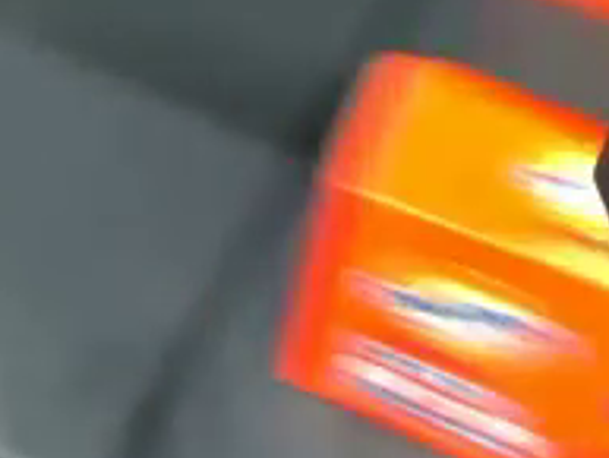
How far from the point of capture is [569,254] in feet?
0.693

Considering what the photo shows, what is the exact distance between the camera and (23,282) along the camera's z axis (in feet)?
1.045

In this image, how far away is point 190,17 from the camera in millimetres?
378

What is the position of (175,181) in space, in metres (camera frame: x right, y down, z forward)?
(-0.043, -0.016, 0.344)

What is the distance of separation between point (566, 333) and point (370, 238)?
44 millimetres

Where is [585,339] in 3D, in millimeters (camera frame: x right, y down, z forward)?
(57, 23, 227)

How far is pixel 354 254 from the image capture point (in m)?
0.238

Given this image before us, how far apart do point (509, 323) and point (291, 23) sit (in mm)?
182

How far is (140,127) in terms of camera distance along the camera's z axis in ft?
1.152

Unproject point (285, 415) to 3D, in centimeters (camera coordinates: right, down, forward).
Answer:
(-0.6, 5.5, 31.2)

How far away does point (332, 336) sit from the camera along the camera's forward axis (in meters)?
0.278

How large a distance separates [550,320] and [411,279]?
1.18 inches

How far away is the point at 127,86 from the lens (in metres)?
0.359

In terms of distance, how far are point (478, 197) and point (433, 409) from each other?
8.9cm

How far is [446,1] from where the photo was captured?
0.392 metres

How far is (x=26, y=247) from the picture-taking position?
1.063 ft
